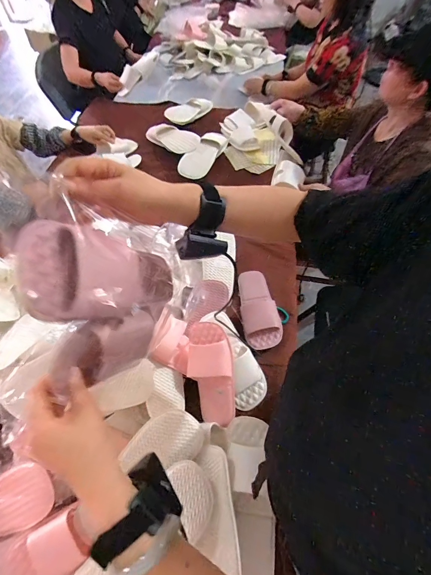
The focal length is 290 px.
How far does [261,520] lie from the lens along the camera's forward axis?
551 mm

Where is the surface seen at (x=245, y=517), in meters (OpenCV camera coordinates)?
(0.057, 0.440, 0.553)

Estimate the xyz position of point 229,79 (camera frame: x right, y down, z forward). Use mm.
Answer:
(87, -1279, 1772)

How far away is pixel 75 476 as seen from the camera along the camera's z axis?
26.9 cm

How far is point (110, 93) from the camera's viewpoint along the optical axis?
1466mm

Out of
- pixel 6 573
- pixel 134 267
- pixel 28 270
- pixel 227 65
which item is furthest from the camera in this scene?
pixel 227 65

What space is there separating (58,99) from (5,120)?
0.811 meters

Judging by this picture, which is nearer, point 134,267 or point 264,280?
point 134,267

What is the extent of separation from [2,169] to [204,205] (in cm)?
112.2

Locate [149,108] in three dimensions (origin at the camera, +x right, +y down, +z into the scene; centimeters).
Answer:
(-31.0, -83.7, 134.7)

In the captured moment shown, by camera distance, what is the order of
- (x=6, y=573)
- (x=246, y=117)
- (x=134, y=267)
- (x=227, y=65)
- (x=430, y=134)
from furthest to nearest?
(x=227, y=65) > (x=246, y=117) > (x=430, y=134) > (x=6, y=573) > (x=134, y=267)

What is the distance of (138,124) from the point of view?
4.575 ft

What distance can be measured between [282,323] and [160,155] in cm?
90.1

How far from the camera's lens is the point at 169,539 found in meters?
0.267

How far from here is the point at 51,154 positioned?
1.261m

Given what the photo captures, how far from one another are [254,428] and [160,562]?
38.2cm

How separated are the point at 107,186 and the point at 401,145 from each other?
1082 mm

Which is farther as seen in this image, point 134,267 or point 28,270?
point 134,267

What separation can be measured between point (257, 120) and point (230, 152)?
0.698ft

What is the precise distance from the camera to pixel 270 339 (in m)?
0.737

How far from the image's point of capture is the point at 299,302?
81.1 cm

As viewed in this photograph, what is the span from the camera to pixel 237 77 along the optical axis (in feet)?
5.894
